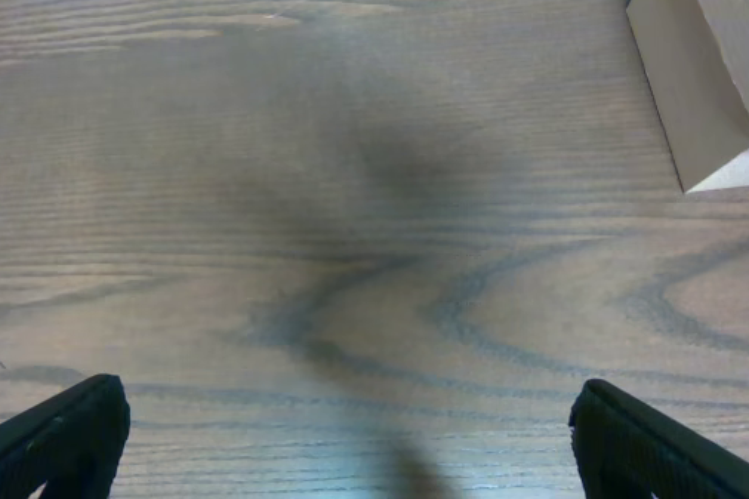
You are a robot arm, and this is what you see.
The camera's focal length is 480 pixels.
The axial distance from the jaws to the box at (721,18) is 7 inches.
To be aimed dead at the box, I should move in my camera view up.
To grasp the box, the jaws have to slide right.
